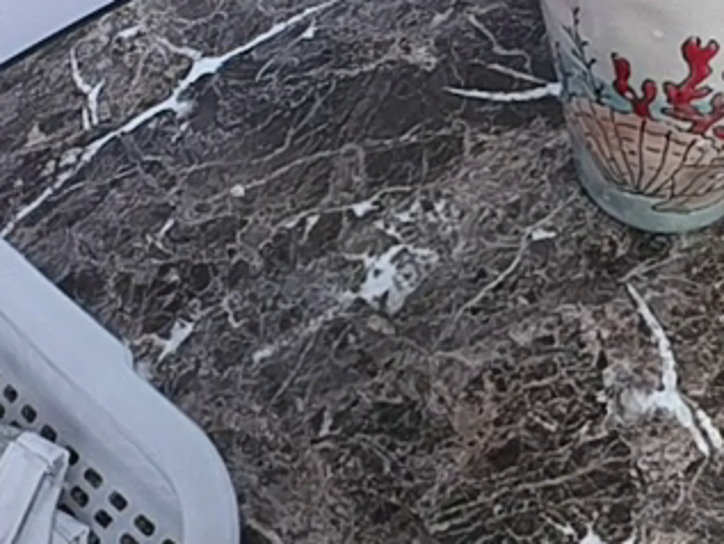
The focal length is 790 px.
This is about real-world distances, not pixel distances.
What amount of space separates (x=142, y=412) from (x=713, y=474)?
0.606 ft

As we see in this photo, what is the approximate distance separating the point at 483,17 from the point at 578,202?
0.11 meters

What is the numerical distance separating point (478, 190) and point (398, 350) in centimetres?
7.4

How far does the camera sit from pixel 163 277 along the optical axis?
0.34m

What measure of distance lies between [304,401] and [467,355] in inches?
2.51

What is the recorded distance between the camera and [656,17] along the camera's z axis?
176 millimetres

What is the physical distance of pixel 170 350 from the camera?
12.66 inches

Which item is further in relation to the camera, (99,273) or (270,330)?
(99,273)

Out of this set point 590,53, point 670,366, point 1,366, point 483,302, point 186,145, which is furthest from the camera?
point 186,145

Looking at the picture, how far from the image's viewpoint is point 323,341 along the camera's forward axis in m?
0.30

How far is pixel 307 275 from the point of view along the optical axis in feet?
1.05

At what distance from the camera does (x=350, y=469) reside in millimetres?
280

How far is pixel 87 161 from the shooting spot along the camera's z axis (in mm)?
386

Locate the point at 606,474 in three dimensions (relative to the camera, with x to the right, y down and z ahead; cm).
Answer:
(8.3, 7.0, 25.4)

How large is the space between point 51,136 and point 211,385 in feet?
0.61

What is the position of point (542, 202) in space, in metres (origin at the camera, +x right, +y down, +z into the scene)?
(0.072, -0.028, 0.307)

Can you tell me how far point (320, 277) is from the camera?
1.044 ft

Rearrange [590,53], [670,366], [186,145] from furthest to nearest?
[186,145]
[670,366]
[590,53]

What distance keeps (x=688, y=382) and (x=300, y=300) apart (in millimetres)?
153

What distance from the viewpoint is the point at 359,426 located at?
286 millimetres

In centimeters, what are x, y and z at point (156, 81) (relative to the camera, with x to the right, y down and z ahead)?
(-11.0, -10.0, 39.8)

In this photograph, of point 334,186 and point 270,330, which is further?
point 334,186

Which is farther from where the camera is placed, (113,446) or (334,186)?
(334,186)
